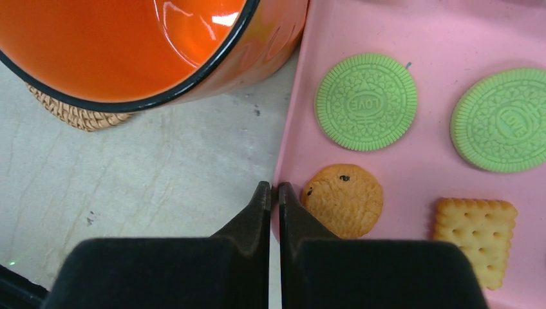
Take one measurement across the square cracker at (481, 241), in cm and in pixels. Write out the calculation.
True size: about 3.3 cm
Opposite edges: (434, 232), (509, 247)
Size in the image = sqrt((509 - 434)^2 + (247 - 232)^2) = 76 px
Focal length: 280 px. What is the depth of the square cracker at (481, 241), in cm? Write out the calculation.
Depth = focal length * true size / size in the image = 280 * 3.3 / 76 = 12.2 cm
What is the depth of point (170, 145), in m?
0.167
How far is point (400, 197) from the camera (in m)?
0.139
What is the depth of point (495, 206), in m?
0.126
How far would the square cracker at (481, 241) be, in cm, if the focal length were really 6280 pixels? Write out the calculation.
Depth = focal length * true size / size in the image = 6280 * 3.3 / 76 = 272.7 cm
